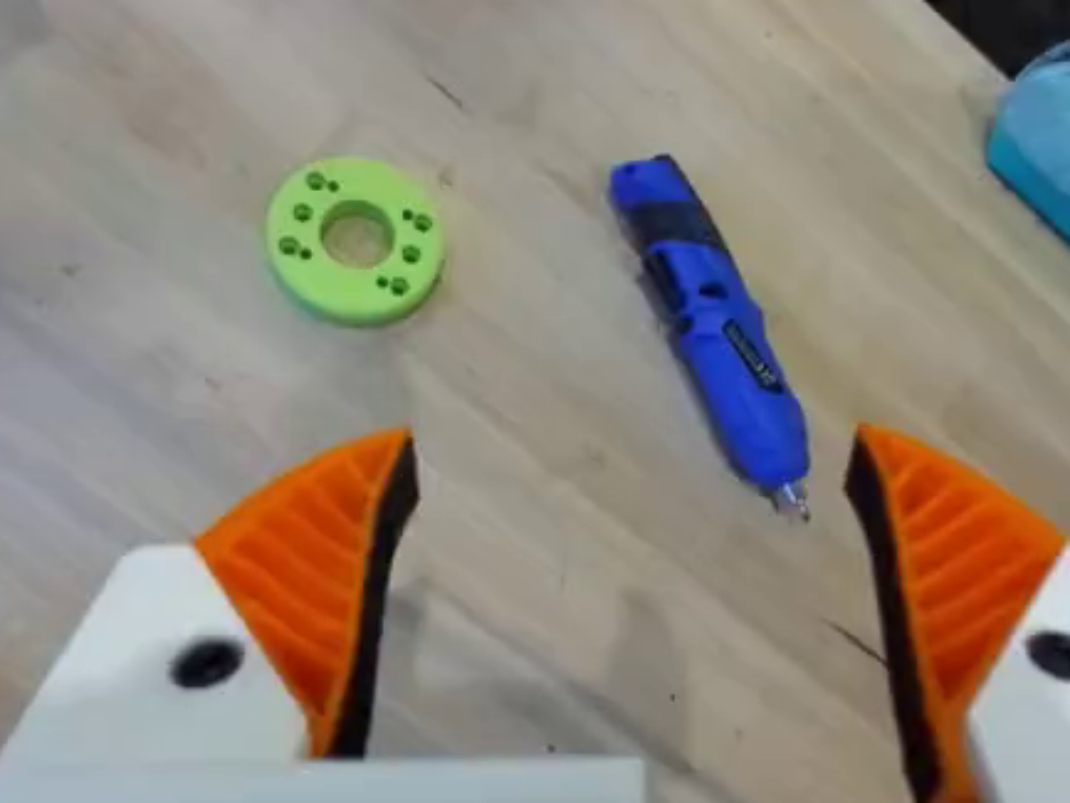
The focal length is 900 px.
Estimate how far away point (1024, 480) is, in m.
0.592
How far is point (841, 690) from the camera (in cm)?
51.8
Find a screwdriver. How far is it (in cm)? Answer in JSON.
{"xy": [710, 329], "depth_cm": 49.4}
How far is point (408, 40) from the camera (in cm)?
51.6
